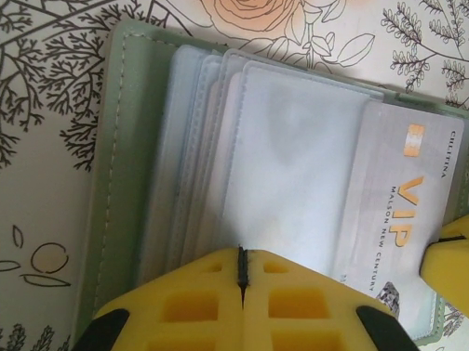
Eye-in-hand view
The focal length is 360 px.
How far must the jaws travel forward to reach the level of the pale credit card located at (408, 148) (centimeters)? Close to 4.2 cm.
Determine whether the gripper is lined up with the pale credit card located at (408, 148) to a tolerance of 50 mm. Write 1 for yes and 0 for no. 0
